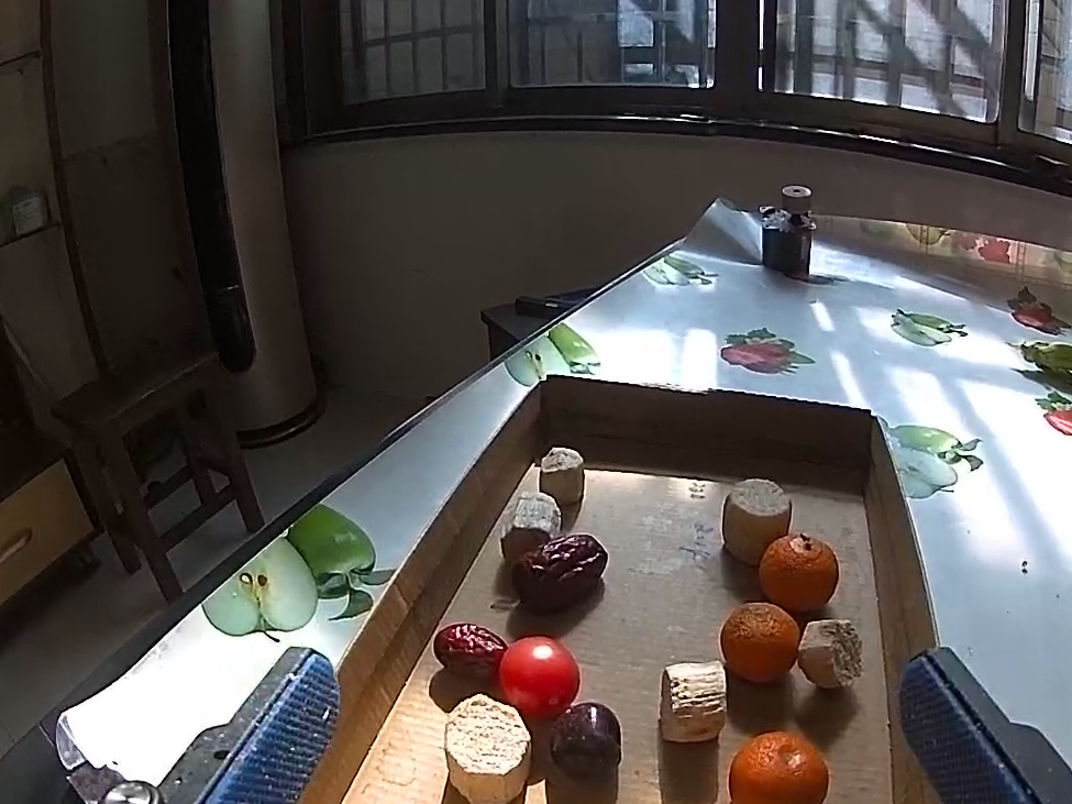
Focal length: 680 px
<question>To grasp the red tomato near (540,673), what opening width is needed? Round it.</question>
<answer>1 inch</answer>
